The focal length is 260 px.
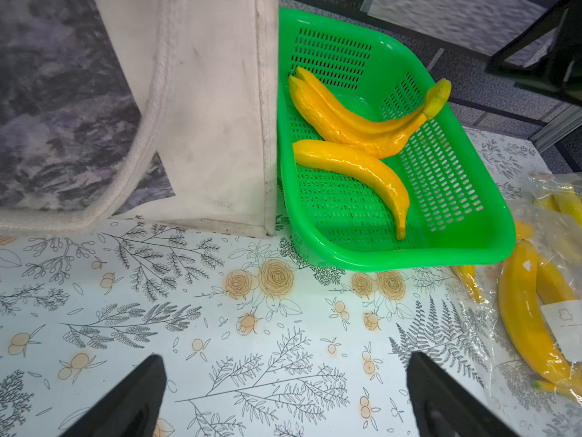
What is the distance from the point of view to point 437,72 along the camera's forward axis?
0.509 metres

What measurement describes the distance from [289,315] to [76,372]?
0.183 meters

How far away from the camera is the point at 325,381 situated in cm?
25.1

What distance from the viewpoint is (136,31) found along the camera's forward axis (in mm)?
134

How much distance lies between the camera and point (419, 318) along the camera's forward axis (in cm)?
31.6

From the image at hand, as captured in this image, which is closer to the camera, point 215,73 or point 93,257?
point 215,73

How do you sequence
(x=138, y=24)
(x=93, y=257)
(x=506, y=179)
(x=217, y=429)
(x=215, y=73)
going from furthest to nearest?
(x=506, y=179)
(x=93, y=257)
(x=217, y=429)
(x=215, y=73)
(x=138, y=24)

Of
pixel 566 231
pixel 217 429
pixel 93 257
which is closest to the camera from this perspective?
pixel 217 429

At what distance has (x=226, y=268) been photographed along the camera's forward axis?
272 mm

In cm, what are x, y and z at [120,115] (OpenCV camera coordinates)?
(-10.3, -5.8, 15.4)

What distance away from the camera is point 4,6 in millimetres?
97

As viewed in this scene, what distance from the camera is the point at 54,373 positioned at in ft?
0.637

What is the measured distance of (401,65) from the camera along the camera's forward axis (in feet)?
1.393

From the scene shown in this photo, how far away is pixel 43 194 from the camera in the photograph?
0.152 metres

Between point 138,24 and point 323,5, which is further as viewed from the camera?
point 323,5

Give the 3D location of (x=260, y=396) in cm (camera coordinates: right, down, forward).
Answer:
(-2.7, 14.7, 22.9)

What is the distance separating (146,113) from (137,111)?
33 millimetres

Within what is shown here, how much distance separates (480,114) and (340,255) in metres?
0.609

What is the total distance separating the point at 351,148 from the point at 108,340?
0.334 metres

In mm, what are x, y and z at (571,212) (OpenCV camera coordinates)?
(445, -9, 428)

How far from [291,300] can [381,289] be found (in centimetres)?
11.6

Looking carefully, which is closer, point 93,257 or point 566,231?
point 93,257

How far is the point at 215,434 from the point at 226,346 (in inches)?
2.39
